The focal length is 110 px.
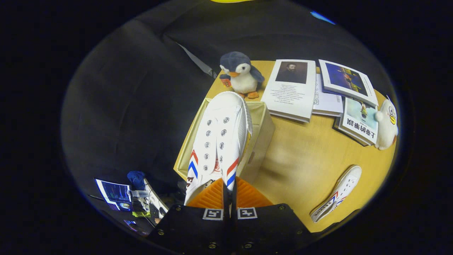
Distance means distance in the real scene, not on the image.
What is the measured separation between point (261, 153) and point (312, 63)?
41.6 centimetres

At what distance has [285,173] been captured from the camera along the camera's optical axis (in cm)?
30.2

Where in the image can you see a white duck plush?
(387, 124)

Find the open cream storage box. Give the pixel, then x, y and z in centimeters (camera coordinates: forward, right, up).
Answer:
(264, 132), at (27.1, 8.4, -1.0)

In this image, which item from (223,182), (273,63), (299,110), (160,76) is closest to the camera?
(223,182)

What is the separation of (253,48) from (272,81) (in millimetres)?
311

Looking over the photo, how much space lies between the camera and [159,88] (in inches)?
26.97

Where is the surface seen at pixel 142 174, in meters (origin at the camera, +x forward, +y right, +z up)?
(0.798, -0.883, -0.529)

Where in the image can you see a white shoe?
[218,138]

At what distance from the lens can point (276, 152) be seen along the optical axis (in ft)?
1.127

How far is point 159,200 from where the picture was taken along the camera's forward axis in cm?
58.6

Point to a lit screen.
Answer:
(113, 194)

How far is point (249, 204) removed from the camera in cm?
8.0

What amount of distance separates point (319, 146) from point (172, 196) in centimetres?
198.4

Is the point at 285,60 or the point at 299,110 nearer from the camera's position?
the point at 299,110

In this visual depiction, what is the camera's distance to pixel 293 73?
30.8 cm

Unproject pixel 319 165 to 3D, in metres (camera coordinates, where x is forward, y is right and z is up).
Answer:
(0.254, 0.277, -0.129)

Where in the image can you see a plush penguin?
(241, 74)

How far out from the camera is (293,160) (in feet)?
0.998

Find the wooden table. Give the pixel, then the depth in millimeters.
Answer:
(304, 155), 292 millimeters

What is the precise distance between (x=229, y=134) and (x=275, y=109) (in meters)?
0.239

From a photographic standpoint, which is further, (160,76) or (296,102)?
(160,76)

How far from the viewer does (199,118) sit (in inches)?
14.01
